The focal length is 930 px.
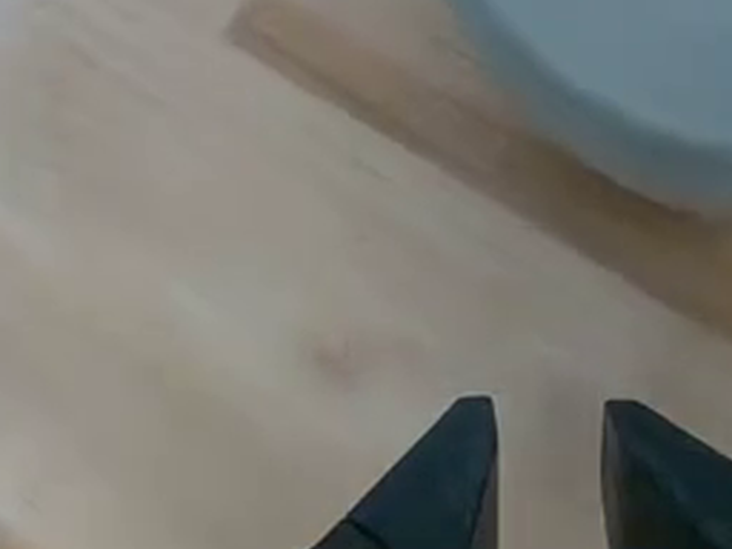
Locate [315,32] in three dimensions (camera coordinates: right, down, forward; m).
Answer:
(-0.008, -0.040, 0.156)

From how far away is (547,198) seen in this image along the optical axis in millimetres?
139

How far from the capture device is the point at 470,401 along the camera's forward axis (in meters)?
0.104

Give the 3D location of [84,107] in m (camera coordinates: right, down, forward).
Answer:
(-0.048, -0.029, 0.170)

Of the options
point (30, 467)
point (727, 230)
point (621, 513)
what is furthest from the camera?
point (30, 467)

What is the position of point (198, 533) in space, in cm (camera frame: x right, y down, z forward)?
(-2.6, 4.1, 15.1)

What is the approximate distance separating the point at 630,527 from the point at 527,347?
0.047 m

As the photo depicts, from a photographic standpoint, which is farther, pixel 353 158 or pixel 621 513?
pixel 353 158

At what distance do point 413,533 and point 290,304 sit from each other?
0.271ft

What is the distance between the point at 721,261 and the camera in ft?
0.425

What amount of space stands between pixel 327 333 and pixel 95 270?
0.043 metres

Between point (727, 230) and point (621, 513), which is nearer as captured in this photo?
point (621, 513)

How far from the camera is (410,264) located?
0.477ft

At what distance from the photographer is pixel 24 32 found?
0.579 feet

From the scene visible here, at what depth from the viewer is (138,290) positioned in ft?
0.528

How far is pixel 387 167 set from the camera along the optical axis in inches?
5.86

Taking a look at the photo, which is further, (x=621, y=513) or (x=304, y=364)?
(x=304, y=364)

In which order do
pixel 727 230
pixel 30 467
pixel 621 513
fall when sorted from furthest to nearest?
pixel 30 467 → pixel 727 230 → pixel 621 513

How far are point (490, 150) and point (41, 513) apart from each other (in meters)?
0.095

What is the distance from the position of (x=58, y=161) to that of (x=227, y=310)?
0.043 meters

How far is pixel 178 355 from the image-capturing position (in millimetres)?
156

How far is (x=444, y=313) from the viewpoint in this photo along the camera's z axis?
5.61 inches

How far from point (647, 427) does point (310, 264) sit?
7.0cm
